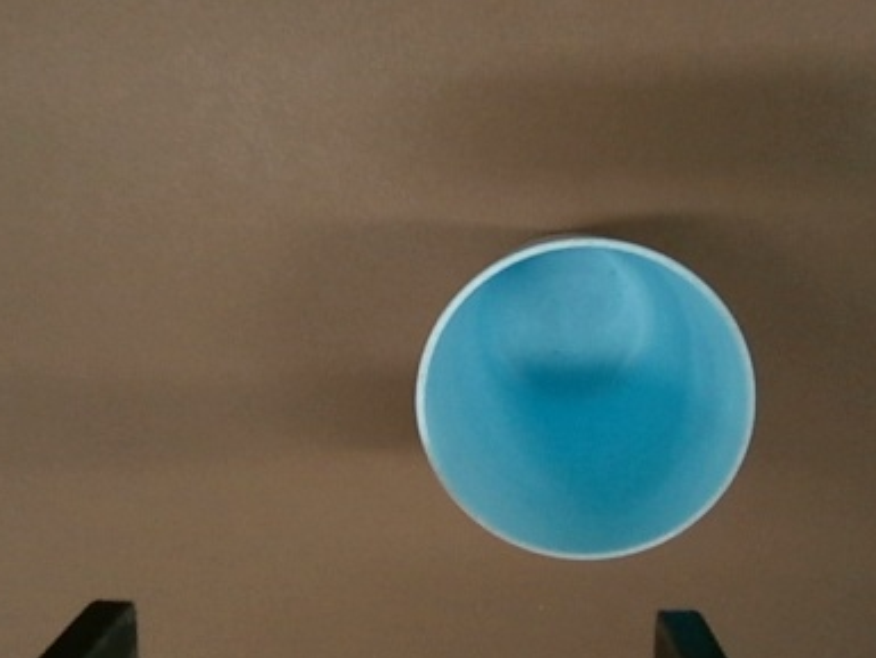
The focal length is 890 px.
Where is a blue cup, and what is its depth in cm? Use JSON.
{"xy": [585, 385], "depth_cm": 28.3}
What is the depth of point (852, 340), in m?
0.275
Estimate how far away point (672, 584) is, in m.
0.298
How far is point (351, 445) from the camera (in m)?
0.295
